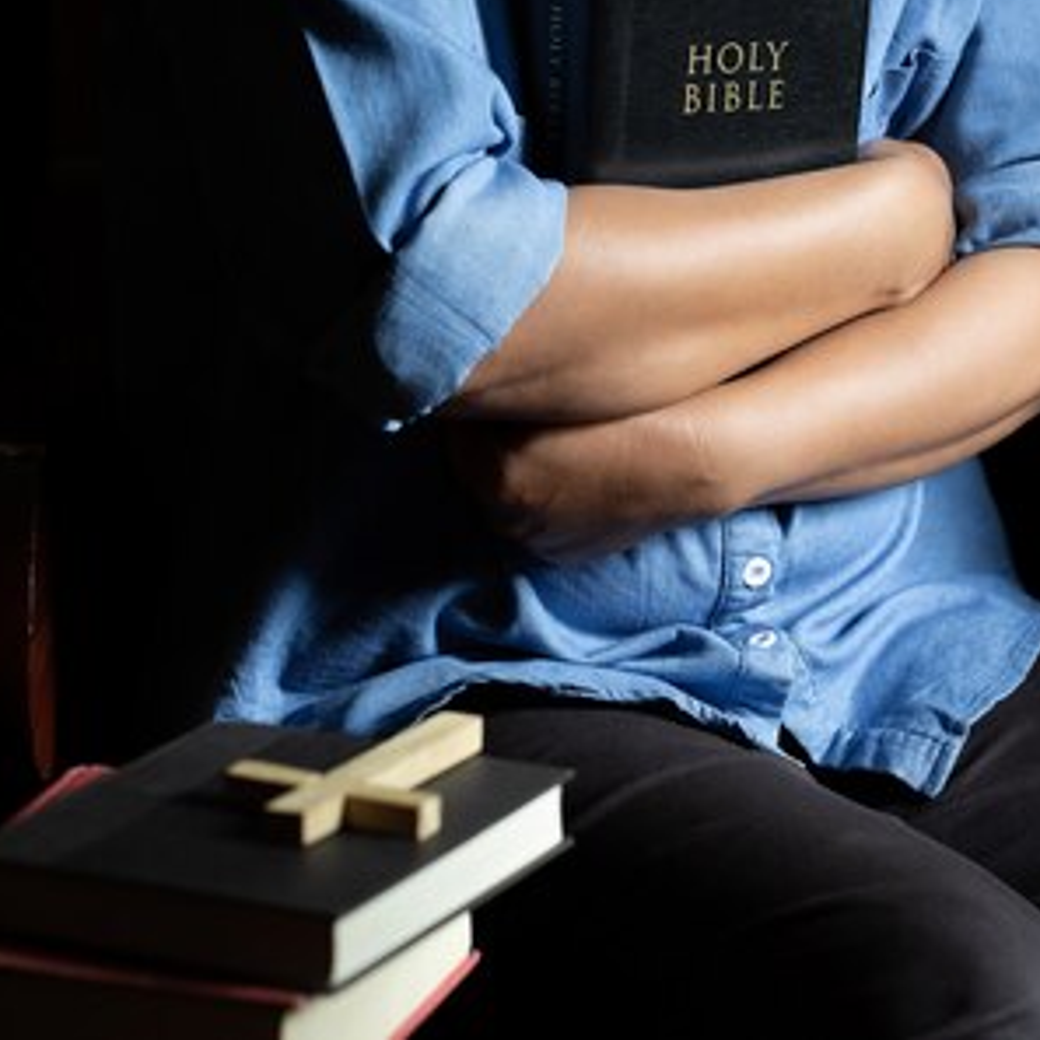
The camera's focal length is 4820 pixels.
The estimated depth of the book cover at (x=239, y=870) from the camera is 1.87 meters.
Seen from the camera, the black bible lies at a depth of 2.22 meters.
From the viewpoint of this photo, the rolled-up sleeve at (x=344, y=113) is 2.17 meters away.
